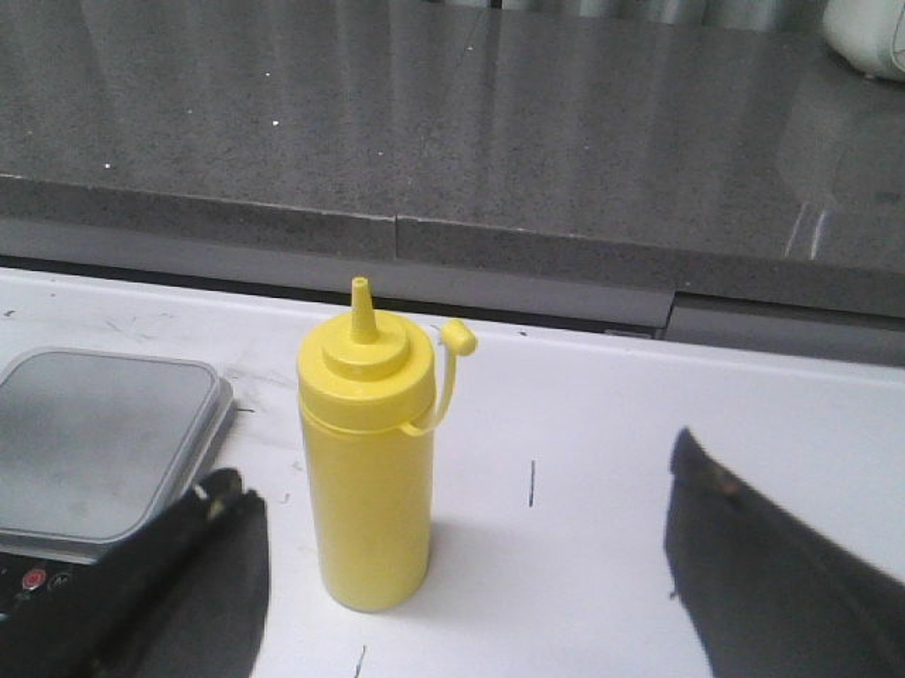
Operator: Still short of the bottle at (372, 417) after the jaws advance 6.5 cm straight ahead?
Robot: Yes.
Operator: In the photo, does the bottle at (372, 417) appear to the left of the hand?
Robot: Yes.
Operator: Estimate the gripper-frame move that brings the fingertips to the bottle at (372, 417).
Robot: Left by 3.5 cm, down by 6.7 cm, forward by 15.8 cm.
